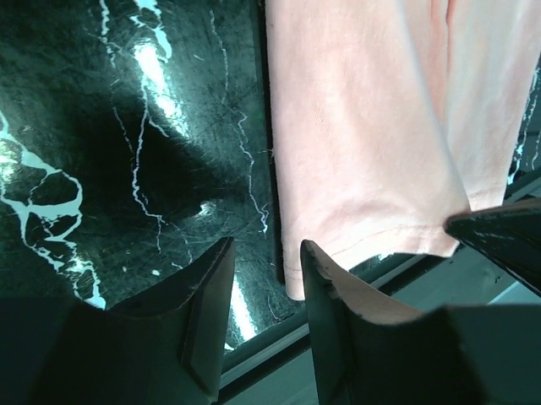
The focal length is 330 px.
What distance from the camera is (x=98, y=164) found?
5.24 inches

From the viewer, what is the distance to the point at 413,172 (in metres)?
0.21

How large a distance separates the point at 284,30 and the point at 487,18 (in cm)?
15.6

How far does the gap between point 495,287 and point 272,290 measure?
31.4 cm

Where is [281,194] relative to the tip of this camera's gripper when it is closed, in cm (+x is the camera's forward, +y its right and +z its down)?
(3.0, 0.7, -2.5)

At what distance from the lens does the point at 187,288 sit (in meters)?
0.09

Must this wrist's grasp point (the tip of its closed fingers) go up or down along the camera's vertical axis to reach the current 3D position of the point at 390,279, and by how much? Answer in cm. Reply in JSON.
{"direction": "down", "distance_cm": 4.5}

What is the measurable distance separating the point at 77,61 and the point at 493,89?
0.871 ft

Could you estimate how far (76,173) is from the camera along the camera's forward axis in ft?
0.43

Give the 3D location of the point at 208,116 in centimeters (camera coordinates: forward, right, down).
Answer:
(14.8, -2.9, -4.0)

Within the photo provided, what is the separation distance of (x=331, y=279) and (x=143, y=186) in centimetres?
9.4

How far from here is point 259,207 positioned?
0.18 metres

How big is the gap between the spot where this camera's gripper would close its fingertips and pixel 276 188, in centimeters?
4.4

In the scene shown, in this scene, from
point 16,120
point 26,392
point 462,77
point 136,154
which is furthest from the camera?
point 462,77

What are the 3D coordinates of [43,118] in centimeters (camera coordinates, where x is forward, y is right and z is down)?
(11.8, -8.3, -3.2)

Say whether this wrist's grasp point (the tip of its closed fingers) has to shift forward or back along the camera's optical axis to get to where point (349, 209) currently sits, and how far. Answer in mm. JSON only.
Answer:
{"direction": "forward", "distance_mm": 54}

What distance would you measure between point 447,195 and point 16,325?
251 millimetres

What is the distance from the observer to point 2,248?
127 mm

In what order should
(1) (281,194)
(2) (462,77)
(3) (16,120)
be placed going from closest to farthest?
(3) (16,120) → (1) (281,194) → (2) (462,77)

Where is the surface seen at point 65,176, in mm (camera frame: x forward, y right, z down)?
(129, -81, -11)

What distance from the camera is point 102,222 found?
0.14 metres

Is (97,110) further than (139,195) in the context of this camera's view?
No

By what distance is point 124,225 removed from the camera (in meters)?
0.15

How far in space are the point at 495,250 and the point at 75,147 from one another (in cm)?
23.9

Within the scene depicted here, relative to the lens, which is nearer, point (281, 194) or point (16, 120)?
point (16, 120)

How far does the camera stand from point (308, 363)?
25.8cm

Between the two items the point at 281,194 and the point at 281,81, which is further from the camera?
the point at 281,194
